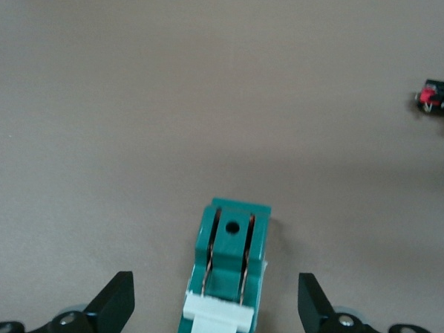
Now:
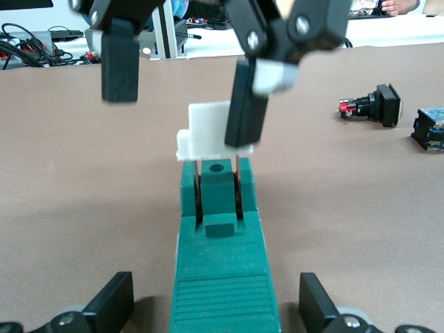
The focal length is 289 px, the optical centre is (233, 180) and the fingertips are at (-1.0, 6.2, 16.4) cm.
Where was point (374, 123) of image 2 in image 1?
out of view
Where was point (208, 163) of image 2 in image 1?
[225, 218]
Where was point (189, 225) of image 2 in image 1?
[199, 276]
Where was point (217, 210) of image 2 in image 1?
[224, 268]
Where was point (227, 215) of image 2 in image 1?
[232, 277]
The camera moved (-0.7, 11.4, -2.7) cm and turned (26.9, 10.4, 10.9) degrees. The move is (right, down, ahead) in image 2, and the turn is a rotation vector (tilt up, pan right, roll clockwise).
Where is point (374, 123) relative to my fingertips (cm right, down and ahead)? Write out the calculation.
In image 1: out of view, so can't triangulate
Depth by eye ≈ 32.5 cm
Right of the camera ≈ 16.0 cm
Down from the camera ≈ -6.5 cm
Offset = (right, down, depth) − fingertips = (16.0, -6.5, 32.5) − (-1.0, 6.2, 16.4) = (17.0, -12.7, 16.1) cm
If I closed now, would that point be between the fingertips? no
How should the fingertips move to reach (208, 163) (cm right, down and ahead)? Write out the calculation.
In image 1: (225, 218)
Lens distortion: small
With the camera's turn undone = (225, 218) rotated by (-26.9, -10.4, -10.9) degrees = (188, 387)
Disparity in y = 387 − 163 = 224 px
Pixels from centre = 387 − 180 = 207 px
Depth = (focal length × move down − pixels from centre × move ahead) / disparity = (289 × 11.4 − 207 × (-2.7)) / 224 = (3294.6 − (-558.9)) / 224 = 3853.5 / 224 = 17.2 cm
Right of the camera = (x − centre x) × depth / focal length = (208 − 233) × 17.2 / 289 = -1.5 cm
Down from the camera = (y − centre y) × depth / focal length = (163 − 180) × 17.2 / 289 = -1.0 cm
Offset = (right, down, depth) − fingertips = (-1.5, -1.0, 17.2) − (-1.0, 6.2, 16.4) = (-0.5, -7.2, 0.8) cm
If I closed now, would that point be between the fingertips? no
